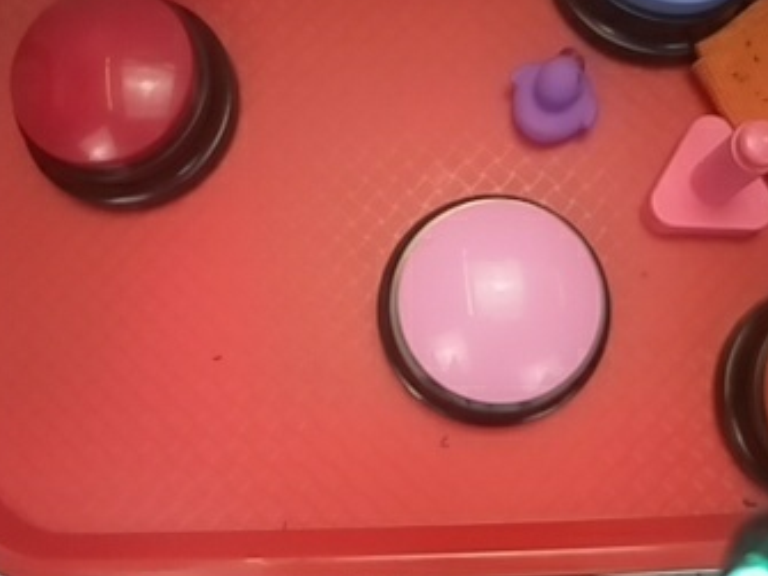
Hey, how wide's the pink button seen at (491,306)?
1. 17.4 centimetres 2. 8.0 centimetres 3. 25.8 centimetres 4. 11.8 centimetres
2
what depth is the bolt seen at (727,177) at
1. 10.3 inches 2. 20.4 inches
1
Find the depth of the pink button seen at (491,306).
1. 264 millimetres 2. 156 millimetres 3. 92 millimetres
1
